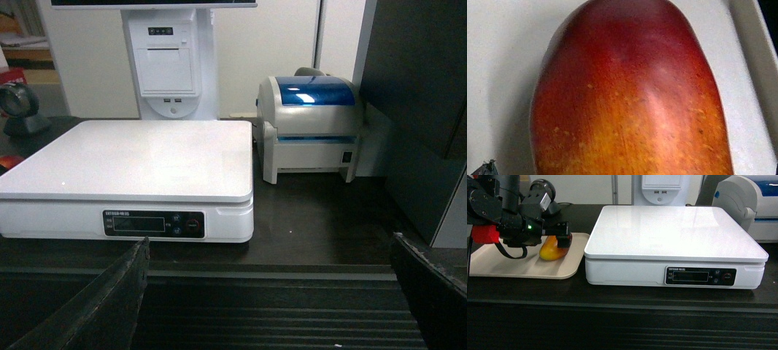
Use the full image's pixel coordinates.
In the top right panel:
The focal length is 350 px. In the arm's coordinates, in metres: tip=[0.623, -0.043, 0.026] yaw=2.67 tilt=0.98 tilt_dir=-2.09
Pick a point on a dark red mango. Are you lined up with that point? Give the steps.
Dark red mango: pixel (631, 134)
Where the gripper would land if it went straight down: (635, 166)
Error right in the picture ≈ -0.003 m
Error up in the picture ≈ 0.004 m
Picture right, in the arm's axes = (cos(yaw), sin(yaw)) = (cos(2.67), sin(2.67)) = (-0.891, 0.454)
Picture up, in the arm's axes = (-sin(yaw), cos(yaw)) = (-0.454, -0.891)
Move = error right × picture right + error up × picture up = -0.003 × (-0.891, 0.454) + 0.004 × (-0.454, -0.891) = (0.001, -0.005) m
Goal = tip + move = (0.623, -0.043) + (0.001, -0.005) = (0.624, -0.048) m
Distance to move = √(0.001² + (-0.005)²) = 0.005 m
Lined up (within 0.02 m)? 0.005 < 0.02, so yes
